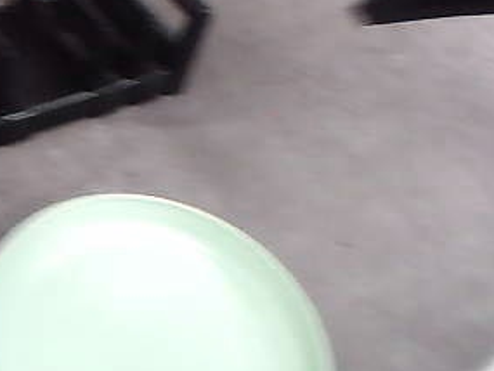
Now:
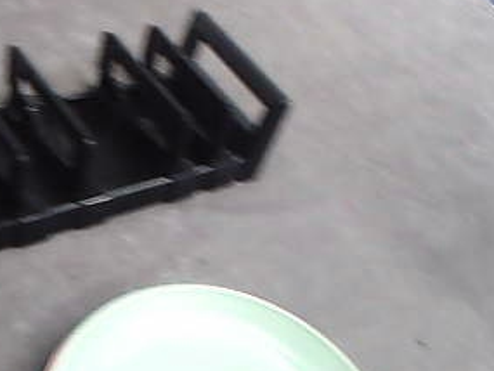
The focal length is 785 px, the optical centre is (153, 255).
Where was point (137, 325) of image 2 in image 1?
[68, 235]
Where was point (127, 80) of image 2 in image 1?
out of view
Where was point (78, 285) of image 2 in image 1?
[7, 200]
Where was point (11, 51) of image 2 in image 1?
out of view
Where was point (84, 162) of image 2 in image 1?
[4, 77]
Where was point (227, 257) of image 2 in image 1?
[156, 169]
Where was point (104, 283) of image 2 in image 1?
[34, 198]
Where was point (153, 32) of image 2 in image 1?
out of view
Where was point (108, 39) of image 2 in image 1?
out of view
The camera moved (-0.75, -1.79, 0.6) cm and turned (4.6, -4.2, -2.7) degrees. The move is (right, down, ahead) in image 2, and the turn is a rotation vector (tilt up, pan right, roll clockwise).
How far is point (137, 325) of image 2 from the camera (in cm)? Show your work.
Same point in image 1: (68, 235)
Lens distortion: small
Without the rotation = (68, 235) rotated by (-4.6, 4.2, 2.7) degrees = (125, 295)
Disparity in y = 295 - 325 = -30 px
Pixels from centre = 295 - 255 = 40 px
Depth = (focal length * move down - pixels from centre * move ahead) / disparity = (785 * (-1.79) - 40 * 0.6) / (-30) = (-1405.15 - 24) / (-30) = -1429.15 / (-30) = 47.6 cm
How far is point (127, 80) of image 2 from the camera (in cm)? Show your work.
Same point in image 1: out of view, so can't triangulate
Depth by eye ~ 64.0 cm
